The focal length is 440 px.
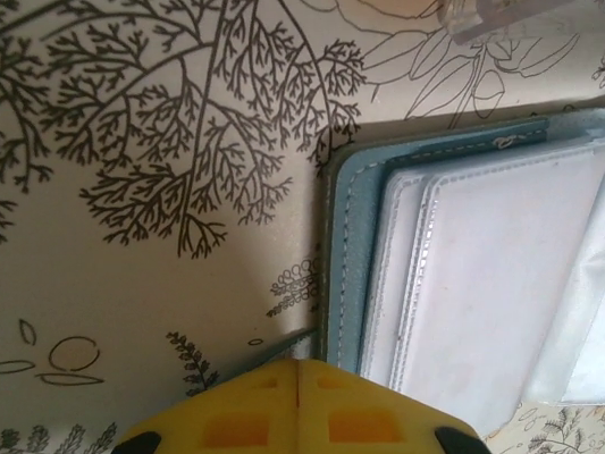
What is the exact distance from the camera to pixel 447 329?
4.12 inches

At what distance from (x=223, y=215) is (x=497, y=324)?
8.0 cm

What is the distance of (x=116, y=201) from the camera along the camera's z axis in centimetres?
6.3

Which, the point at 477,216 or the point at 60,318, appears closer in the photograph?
the point at 60,318

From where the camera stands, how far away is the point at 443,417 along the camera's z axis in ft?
0.225

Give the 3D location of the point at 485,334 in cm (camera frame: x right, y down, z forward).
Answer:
(4.6, 2.7, 11.3)

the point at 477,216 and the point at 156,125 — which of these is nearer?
the point at 156,125

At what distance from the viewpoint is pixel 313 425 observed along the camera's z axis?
0.066 m

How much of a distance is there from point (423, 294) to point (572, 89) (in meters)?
0.061

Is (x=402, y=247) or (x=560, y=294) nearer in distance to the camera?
(x=402, y=247)

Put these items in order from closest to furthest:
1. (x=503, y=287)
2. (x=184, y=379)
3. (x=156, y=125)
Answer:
(x=156, y=125) → (x=184, y=379) → (x=503, y=287)

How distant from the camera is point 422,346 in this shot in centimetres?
10.3

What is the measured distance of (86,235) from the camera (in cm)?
6.3

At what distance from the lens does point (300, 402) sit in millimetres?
73

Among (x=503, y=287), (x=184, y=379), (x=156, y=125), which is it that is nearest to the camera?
(x=156, y=125)

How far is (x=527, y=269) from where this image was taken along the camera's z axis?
4.29 inches

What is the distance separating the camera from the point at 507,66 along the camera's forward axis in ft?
0.299

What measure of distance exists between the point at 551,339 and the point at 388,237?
0.091 metres

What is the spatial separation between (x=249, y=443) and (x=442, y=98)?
7.2 cm

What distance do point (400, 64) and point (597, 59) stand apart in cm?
6.0

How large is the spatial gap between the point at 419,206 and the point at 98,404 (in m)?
0.068

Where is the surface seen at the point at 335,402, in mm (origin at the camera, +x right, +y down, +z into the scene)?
(5, 29, 73)

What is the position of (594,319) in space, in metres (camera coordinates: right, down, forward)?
(0.089, 0.028, 0.136)
